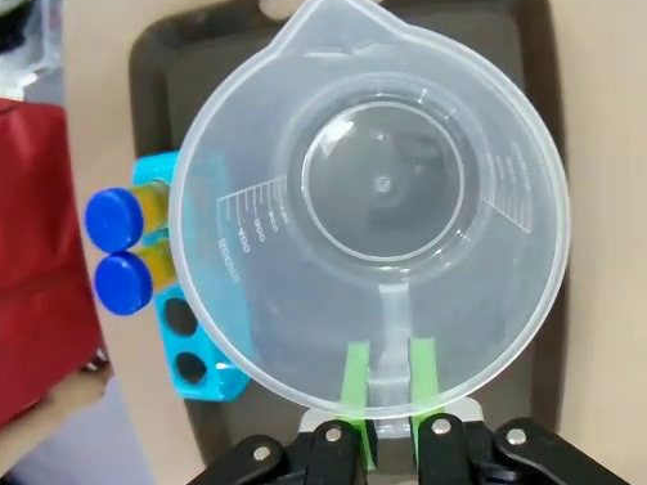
Can you tell how much farther the camera is from point x=61, y=409 than from point x=594, y=37? Round it. Don't use digits. Twenty-eight centimetres.
Let me know the depth of point x=36, y=147. Round it. Don't use digits. Forty-one centimetres.
Check the photo: how much farther is point x=609, y=263 than point x=252, y=463? Round it. Don't use digits. Nineteen centimetres.
Is point x=219, y=229 nearer to the point the photo was taken from than point x=538, y=148? Answer yes or no. No.
Let me check the distance from point x=538, y=148 to point x=609, y=263. Round it. Don't use digits. Twenty-four centimetres.
Quick check: how far is point x=36, y=147 from point x=594, y=37? Round it. Don't use digits. Fifty centimetres.
